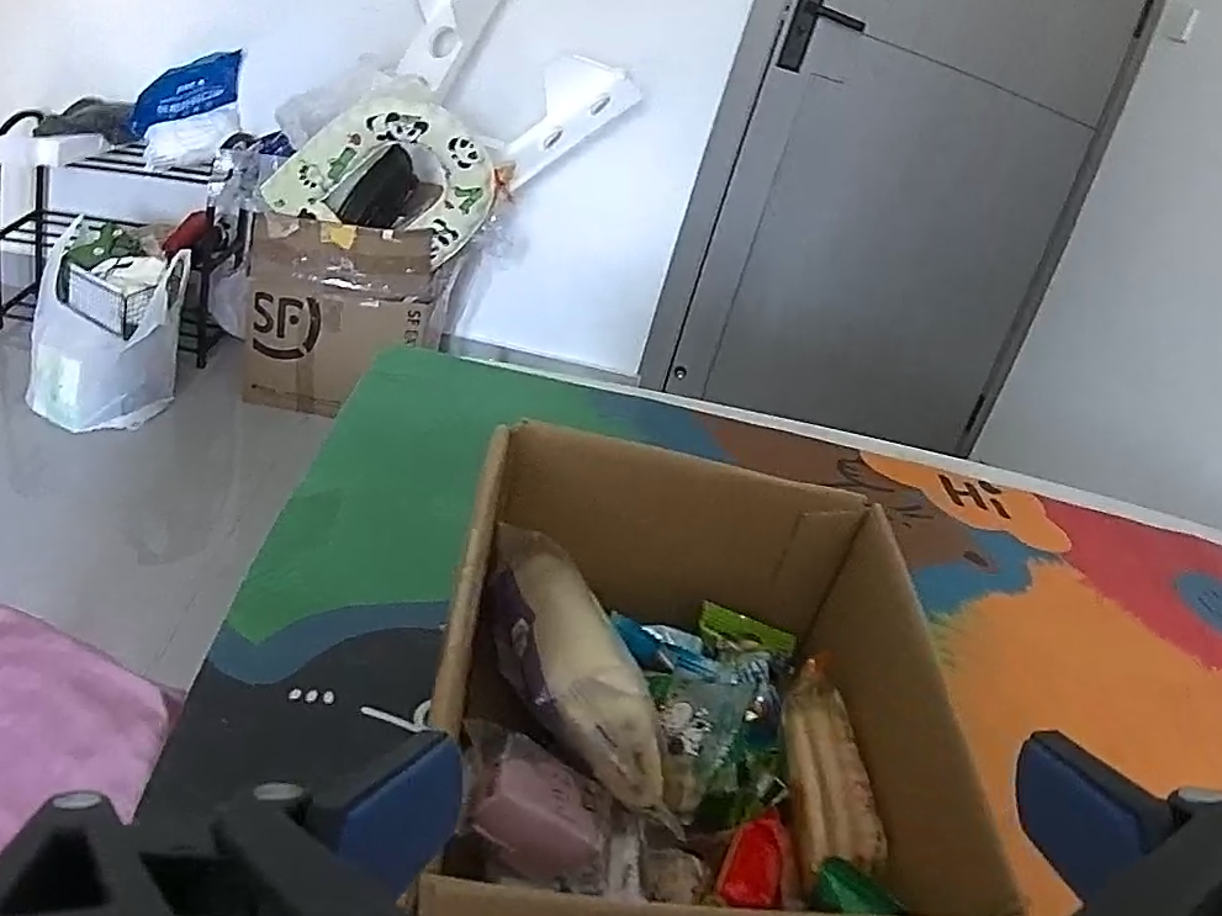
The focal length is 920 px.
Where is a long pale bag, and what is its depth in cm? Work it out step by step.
Pixel: (586, 676)
Edge pixels: (527, 707), (624, 646)
Size in pixels = √((624 - 527)² + (707 - 646)²) = 115 px
Real size ≈ 3.7 cm
Distance = focal length × real size / size in pixels = 920 × 3.7 / 115 = 29.6 cm
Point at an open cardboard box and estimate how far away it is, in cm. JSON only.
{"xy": [913, 688], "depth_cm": 30.4}
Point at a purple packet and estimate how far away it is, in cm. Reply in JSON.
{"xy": [543, 811], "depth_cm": 24.2}
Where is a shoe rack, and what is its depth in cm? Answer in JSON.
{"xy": [42, 227], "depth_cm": 161.9}
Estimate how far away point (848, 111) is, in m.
1.814
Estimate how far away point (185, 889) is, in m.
0.078
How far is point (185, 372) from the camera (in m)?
1.696
